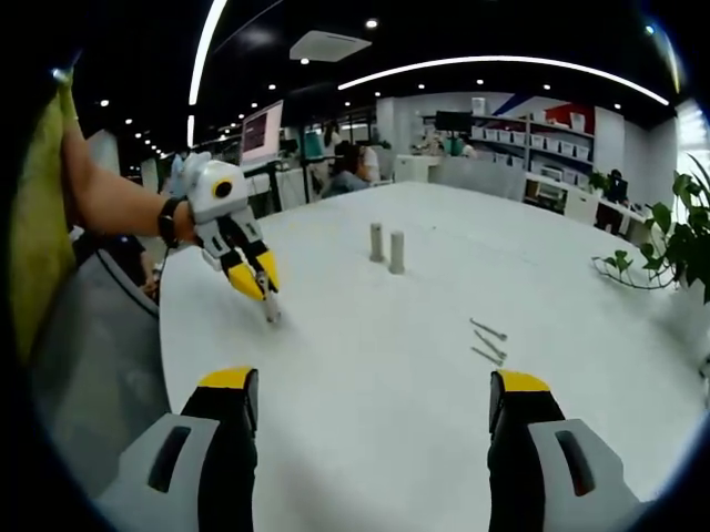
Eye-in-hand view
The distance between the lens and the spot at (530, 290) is 30.5cm.
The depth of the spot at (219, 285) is 36.0cm.
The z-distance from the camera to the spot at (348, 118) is 564.8cm.
